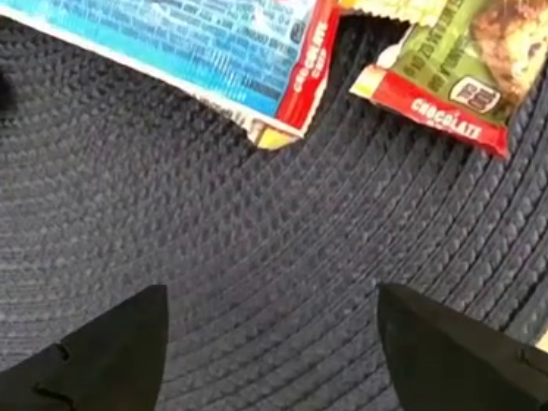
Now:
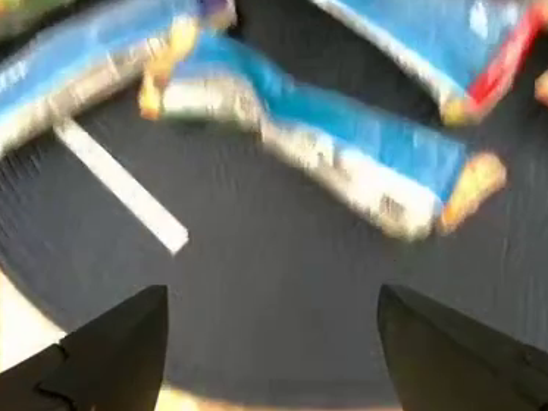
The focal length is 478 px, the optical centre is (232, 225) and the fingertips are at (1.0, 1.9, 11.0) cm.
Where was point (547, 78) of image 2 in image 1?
[363, 75]
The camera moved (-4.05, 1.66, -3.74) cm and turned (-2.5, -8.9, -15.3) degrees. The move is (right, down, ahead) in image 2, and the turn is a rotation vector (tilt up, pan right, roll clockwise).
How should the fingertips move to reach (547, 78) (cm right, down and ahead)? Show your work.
In image 1: (363, 75)
Lens distortion: small
With the camera's turn undone = (363, 75) rotated by (2.5, 8.9, 15.3) degrees = (490, 95)
Shift in x = 490 - 547 = -57 px
Pixels from centre = 490 - 232 = 258 px
Depth = (focal length × move right - pixels from centre × move ahead) / shift = (478 × (-4.05) - 258 × (-3.74)) / (-57) = (-1935.9 - (-964.92)) / (-57) = -970.98 / (-57) = 17.0 cm
Right of the camera = (x - centre x) × depth / focal length = (547 - 232) × 17.0 / 478 = 11.2 cm
Down from the camera = (y - centre y) × depth / focal length = (78 - 225) × 17.0 / 478 = -5.2 cm
Offset = (right, down, depth) - fingertips = (11.2, -5.2, 17.0) - (1.0, 1.9, 11.0) = (10.2, -7.1, 6.0) cm
Between the fingers? no
